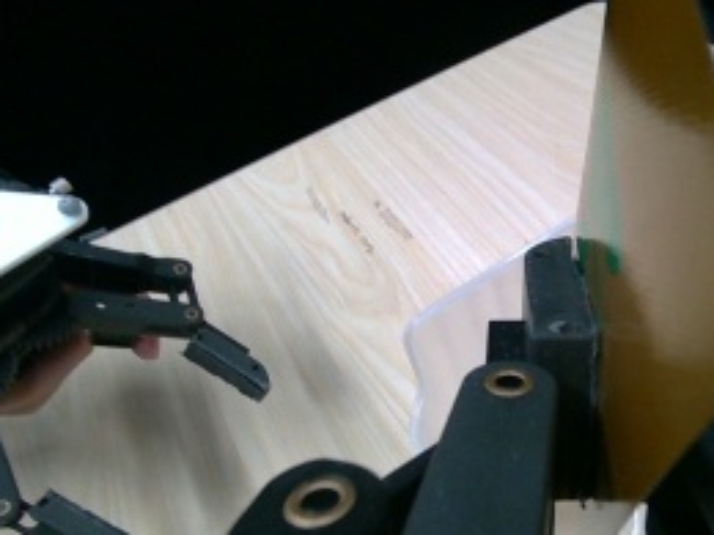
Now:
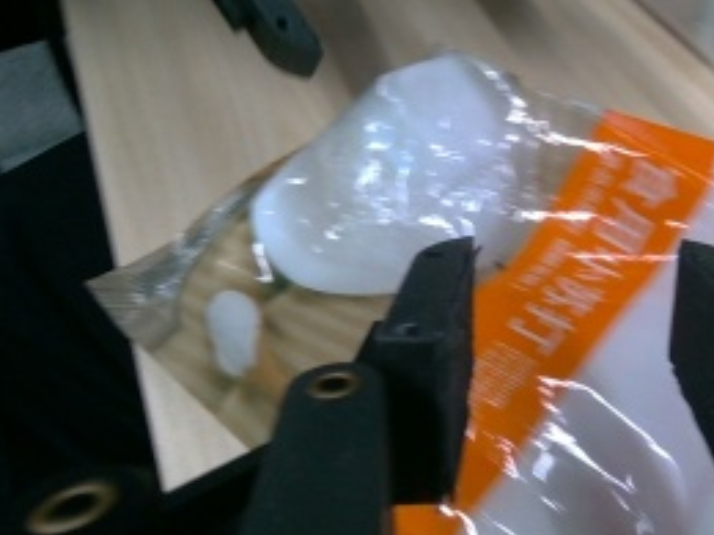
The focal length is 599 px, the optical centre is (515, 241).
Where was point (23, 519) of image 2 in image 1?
on the gripper
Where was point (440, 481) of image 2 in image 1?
on the gripper
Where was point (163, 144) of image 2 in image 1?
out of view
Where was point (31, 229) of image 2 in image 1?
out of view
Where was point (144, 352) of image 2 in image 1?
out of view
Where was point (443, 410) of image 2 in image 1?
on the gripper
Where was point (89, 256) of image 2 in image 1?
out of view
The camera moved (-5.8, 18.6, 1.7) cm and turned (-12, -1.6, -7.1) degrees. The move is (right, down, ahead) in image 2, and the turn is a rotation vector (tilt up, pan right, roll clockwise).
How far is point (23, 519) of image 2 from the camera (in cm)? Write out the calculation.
Same point in image 1: it moves with the camera, so can't triangulate
Estimated depth: about 5.3 cm
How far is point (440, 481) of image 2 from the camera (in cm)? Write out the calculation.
Same point in image 1: it moves with the camera, so can't triangulate
Estimated depth: about 7.6 cm
